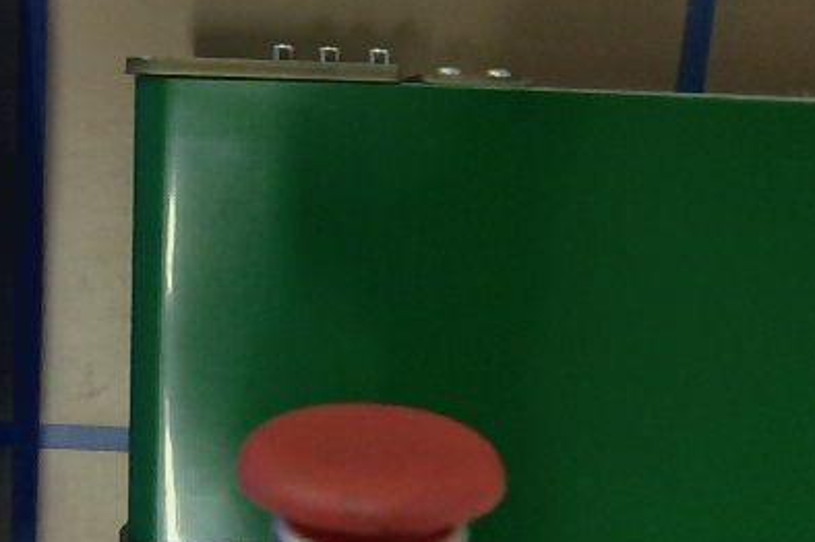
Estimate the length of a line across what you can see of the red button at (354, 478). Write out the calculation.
Real size ~ 3.8 cm
Edge pixels: (240, 478), (503, 478)
Apparent size = 503 - 240 = 263 px
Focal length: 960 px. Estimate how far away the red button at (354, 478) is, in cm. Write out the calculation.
Depth = focal length * real size / apparent size = 960 * 3.8 / 263 = 13.9 cm
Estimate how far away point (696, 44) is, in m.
0.35
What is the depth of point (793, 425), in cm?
30.1
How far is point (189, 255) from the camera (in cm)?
29.5
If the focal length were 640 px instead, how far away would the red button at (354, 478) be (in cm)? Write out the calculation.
Depth = focal length * real size / apparent size = 640 * 3.8 / 263 = 9.2 cm
